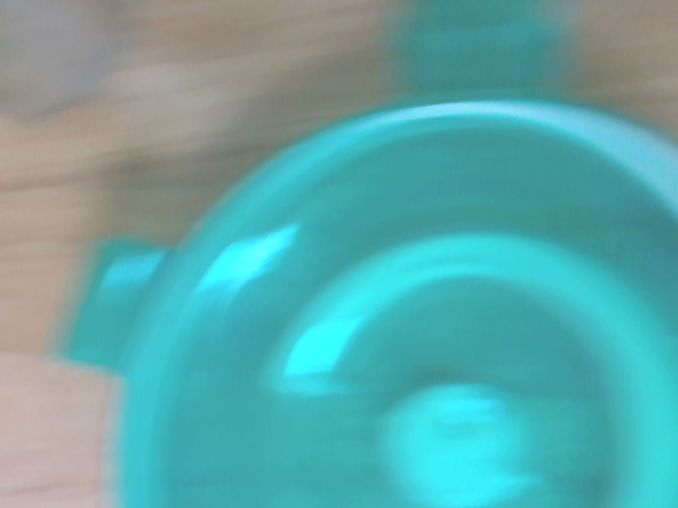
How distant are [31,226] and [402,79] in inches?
4.85

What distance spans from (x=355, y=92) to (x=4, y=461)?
0.16 m

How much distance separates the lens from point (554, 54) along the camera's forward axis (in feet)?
0.74

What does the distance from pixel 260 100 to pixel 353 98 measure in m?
0.03

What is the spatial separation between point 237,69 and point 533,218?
8.9cm

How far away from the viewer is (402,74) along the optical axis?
0.788ft

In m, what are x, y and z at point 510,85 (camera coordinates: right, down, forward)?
(0.039, -0.039, 0.229)

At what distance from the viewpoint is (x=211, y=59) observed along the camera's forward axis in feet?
0.86

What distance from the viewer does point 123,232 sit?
0.908ft

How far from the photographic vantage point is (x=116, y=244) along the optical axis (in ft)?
0.90

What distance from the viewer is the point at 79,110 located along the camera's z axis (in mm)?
283

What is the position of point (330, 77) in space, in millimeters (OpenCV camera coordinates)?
(-2, -44, 247)

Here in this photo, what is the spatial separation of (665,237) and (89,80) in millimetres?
163

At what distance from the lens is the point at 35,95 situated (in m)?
0.28

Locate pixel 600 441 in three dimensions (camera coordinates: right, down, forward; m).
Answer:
(0.057, 0.041, 0.220)

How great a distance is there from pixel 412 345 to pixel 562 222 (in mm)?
45

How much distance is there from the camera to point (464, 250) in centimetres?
23.1

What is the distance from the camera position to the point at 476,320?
0.754ft
